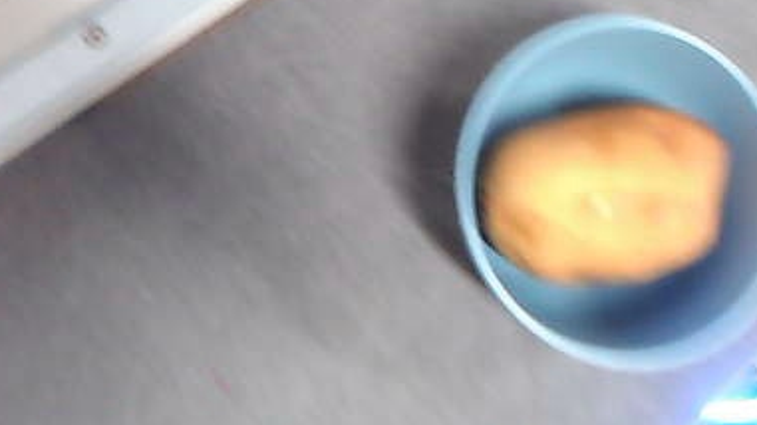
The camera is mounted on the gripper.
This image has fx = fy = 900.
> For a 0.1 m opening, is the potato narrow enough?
yes
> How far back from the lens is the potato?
0.299 m
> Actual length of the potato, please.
0.087 m
